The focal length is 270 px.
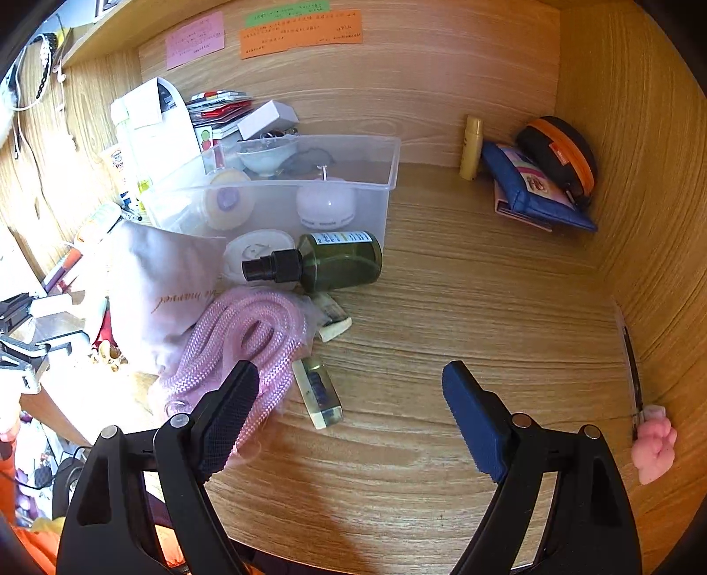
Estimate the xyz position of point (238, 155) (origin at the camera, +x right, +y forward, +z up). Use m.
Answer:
(-0.162, 0.339, 0.203)

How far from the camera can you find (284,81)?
341 millimetres

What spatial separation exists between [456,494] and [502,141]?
0.469 metres

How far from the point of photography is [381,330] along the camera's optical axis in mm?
185

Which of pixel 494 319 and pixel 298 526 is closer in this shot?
pixel 298 526

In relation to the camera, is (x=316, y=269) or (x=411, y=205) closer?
(x=316, y=269)

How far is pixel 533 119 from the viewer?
0.971 feet

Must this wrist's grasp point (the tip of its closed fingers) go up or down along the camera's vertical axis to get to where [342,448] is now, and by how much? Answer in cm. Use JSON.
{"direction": "down", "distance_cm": 4.6}

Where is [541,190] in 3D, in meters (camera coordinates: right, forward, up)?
(0.213, 0.231, 0.115)

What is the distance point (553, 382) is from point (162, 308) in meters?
0.250

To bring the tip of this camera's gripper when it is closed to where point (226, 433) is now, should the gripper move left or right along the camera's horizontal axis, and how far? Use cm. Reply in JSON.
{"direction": "left", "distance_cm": 4.1}

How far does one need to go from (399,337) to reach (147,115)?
43.6 centimetres

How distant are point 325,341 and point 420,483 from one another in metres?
0.106

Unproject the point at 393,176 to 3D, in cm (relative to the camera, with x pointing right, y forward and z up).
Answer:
(3.3, 19.2, 8.9)

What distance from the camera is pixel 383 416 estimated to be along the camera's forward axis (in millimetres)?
142

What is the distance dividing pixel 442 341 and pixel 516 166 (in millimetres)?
243

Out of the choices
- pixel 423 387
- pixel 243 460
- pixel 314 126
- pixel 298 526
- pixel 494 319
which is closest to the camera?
pixel 298 526

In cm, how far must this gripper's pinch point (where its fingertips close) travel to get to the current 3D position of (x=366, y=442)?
4.4

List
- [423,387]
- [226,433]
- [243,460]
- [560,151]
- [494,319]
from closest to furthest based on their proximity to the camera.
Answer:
[226,433], [243,460], [423,387], [494,319], [560,151]

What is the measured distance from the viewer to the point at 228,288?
0.191m

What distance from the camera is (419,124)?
365mm

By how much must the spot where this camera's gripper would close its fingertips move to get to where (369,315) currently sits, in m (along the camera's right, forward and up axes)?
(0.013, 0.066, 0.022)

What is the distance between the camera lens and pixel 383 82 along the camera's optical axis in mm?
326

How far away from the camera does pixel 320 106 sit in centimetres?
36.9

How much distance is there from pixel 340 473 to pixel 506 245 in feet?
0.844

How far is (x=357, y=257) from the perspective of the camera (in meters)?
0.183

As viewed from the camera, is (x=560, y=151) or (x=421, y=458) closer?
(x=421, y=458)
